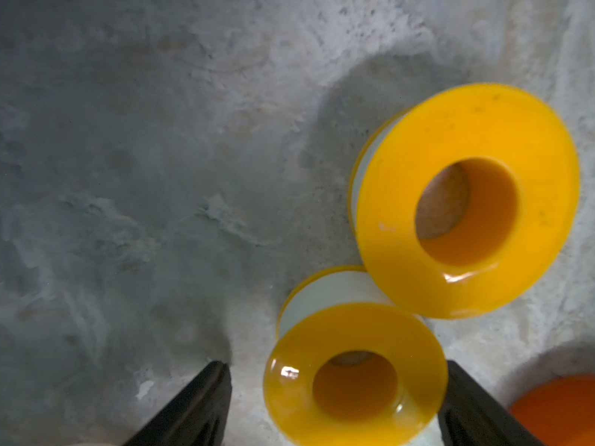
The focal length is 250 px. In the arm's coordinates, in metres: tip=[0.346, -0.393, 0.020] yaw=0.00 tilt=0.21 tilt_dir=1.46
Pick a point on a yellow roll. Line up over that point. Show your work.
Yellow roll: at (367, 398)
Going straight down, the gripper lands at: (332, 369)
Offset right in the image ≈ 0.012 m
Offset up in the image ≈ -0.005 m
Image right, in the arm's axes = (cos(yaw), sin(yaw)) = (cos(0.00), sin(0.00)) = (1.000, 0.000)
Image up, in the arm's axes = (-sin(yaw), cos(yaw)) = (0.000, 1.000)
Move = offset right × image right + offset up × image up = 0.012 × (1.000, 0.000) + (-0.005) × (0.000, 1.000) = (0.012, -0.005) m
New position = tip + move = (0.346, -0.393) + (0.012, -0.005) = (0.358, -0.398) m
Distance to move = √(0.012² + (-0.005)²) = 0.013 m
Lined up before moving (within 0.02 m)? 0.013 < 0.02, so yes
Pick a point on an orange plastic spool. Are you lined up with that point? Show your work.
Orange plastic spool: at (581, 411)
Going straight down, the gripper lands at: (332, 369)
Offset right in the image ≈ 0.098 m
Offset up in the image ≈ -0.018 m
Image right, in the arm's axes = (cos(yaw), sin(yaw)) = (cos(0.00), sin(0.00)) = (1.000, 0.000)
Image up, in the arm's axes = (-sin(yaw), cos(yaw)) = (0.000, 1.000)
Move = offset right × image right + offset up × image up = 0.098 × (1.000, 0.000) + (-0.018) × (0.000, 1.000) = (0.098, -0.018) m
New position = tip + move = (0.346, -0.393) + (0.098, -0.018) = (0.444, -0.411) m
Distance to move = √(0.098² + (-0.018)²) = 0.100 m
Lined up (within 0.02 m)? 0.100 ≥ 0.02, so no
